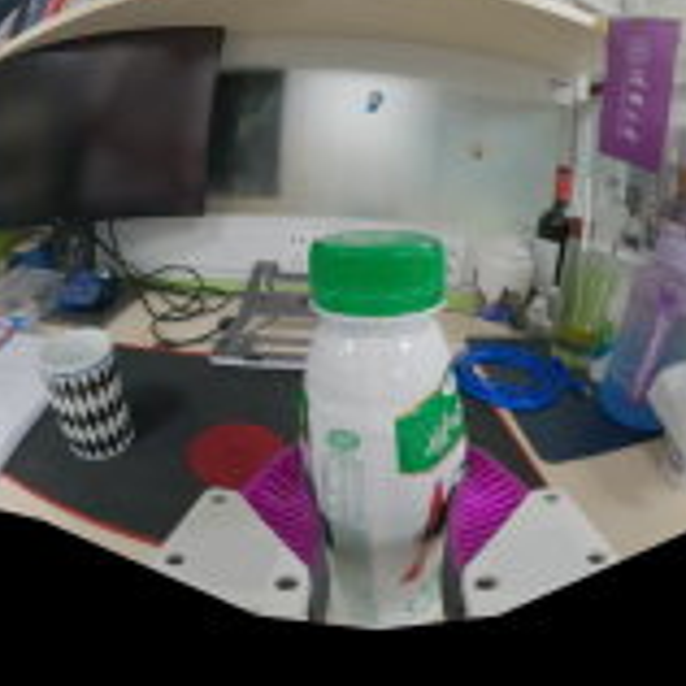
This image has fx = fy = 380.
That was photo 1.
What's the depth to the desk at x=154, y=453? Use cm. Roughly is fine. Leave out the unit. 30
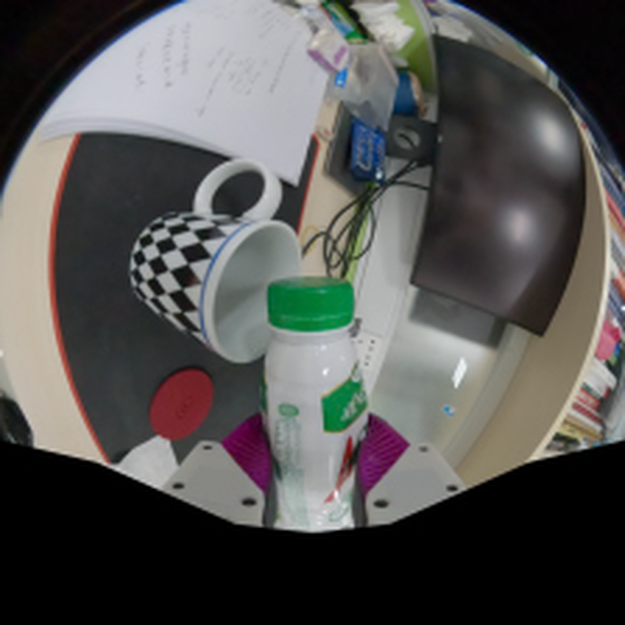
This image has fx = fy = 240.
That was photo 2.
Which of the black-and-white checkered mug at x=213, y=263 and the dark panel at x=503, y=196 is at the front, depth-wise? black-and-white checkered mug
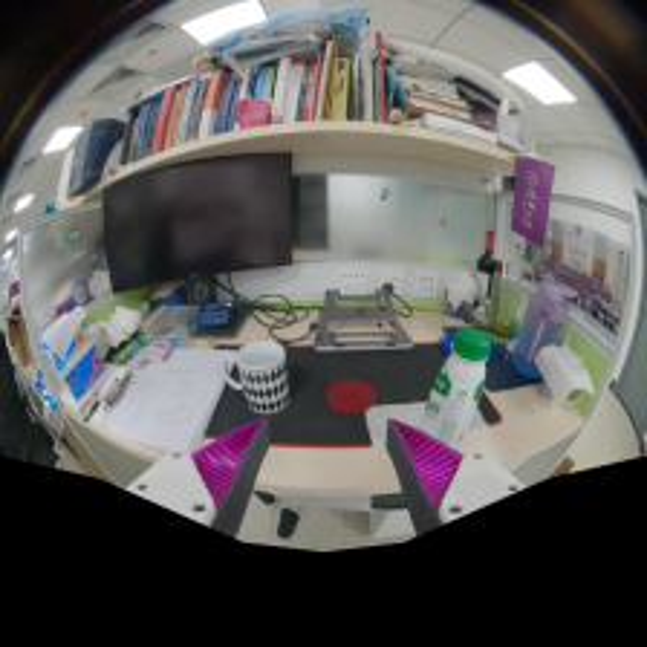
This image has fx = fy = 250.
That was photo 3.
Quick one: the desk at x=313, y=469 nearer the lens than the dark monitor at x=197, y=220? yes
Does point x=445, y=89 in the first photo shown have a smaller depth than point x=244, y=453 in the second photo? no
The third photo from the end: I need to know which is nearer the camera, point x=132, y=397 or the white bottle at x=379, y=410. white bottle at x=379, y=410
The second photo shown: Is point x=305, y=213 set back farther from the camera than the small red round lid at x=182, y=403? yes
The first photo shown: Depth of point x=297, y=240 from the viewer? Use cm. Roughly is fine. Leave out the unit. 64
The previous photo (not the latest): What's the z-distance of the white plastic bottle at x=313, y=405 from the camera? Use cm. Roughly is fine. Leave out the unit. 9
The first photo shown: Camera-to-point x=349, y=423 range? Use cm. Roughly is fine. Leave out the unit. 10
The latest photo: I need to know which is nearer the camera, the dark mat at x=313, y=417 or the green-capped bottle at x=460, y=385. green-capped bottle
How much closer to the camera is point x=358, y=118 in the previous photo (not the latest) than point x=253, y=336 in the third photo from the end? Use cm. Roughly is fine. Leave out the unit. 22
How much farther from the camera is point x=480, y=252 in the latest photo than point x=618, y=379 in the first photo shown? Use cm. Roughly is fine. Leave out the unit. 38
